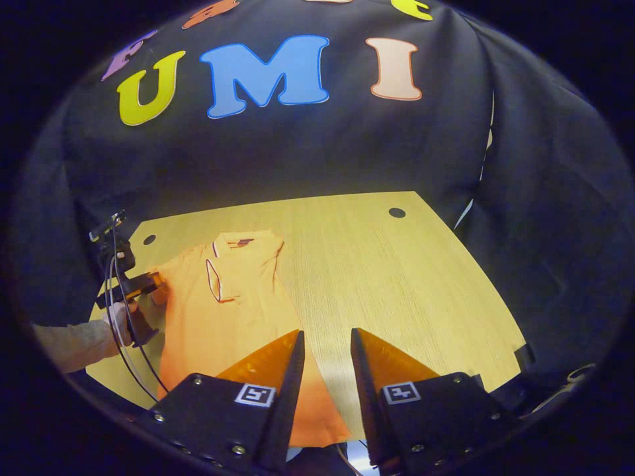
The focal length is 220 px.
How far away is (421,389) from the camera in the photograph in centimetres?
5.7

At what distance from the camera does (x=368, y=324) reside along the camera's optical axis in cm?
33.5

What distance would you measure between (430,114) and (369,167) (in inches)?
12.31

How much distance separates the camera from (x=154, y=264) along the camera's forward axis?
478 millimetres

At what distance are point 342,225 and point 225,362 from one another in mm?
467

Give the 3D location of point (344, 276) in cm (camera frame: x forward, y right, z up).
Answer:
(43.0, 5.7, -9.0)

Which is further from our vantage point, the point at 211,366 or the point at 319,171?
the point at 319,171

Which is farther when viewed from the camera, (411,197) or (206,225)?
(411,197)

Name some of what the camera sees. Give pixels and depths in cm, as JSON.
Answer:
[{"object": "collar", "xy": [237, 241], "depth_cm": 54.3}, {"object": "wooden table", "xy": [406, 278], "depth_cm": 40.9}, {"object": "orange shirt", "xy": [213, 317], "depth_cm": 34.9}]

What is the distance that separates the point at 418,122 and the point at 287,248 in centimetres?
61.0

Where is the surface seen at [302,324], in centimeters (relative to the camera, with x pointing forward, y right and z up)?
(34.3, -2.7, -17.1)

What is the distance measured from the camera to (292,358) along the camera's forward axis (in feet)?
0.336

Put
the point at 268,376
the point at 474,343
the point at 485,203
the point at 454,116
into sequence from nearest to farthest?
the point at 268,376
the point at 474,343
the point at 454,116
the point at 485,203

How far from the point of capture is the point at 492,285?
1.161ft

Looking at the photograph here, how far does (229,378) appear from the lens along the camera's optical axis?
0.076m

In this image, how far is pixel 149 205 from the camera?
0.640 metres

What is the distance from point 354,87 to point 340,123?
5.59 inches

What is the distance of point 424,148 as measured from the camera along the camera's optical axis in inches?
23.92
